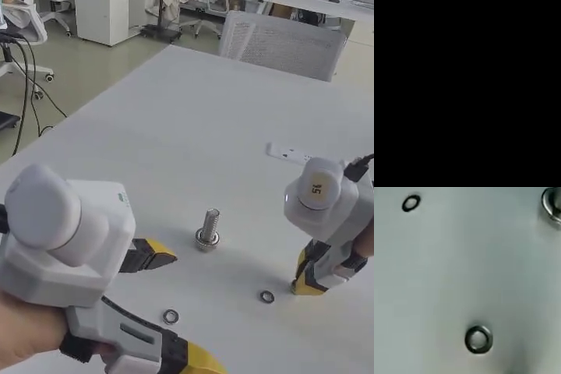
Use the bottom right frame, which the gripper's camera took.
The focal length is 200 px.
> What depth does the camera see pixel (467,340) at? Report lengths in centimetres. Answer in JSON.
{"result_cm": 13.3}
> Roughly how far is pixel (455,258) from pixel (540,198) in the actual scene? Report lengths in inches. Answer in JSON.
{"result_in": 3.3}
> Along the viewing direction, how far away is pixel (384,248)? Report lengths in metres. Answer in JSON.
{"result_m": 0.169}
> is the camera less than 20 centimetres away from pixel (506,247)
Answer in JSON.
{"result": true}
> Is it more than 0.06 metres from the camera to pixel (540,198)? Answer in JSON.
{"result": true}
